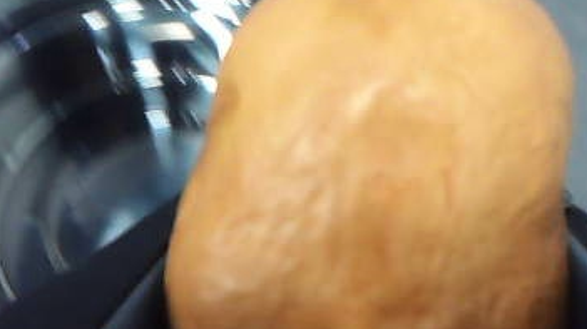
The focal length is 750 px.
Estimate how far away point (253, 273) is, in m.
0.08
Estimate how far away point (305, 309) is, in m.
0.08
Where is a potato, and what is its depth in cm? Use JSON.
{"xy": [373, 206], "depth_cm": 8.2}
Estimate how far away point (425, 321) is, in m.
0.08
